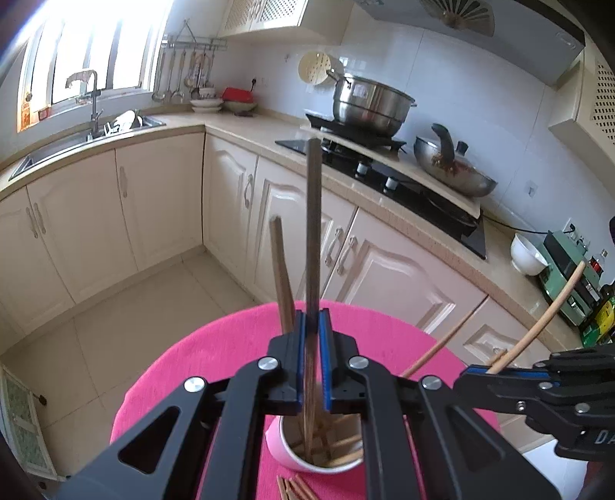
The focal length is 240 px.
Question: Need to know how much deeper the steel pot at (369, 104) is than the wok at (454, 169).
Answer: 10.1 cm

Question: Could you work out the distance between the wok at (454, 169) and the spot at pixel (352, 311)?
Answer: 48.1 cm

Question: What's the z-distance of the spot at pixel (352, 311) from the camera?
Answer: 37.9 cm

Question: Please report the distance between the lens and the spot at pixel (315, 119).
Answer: 70.1 cm

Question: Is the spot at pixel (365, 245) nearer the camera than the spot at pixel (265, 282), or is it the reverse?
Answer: the spot at pixel (365, 245)

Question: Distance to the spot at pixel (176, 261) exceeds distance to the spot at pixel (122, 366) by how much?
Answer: 50.9 cm

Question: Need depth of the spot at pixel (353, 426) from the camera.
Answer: 15.6 cm

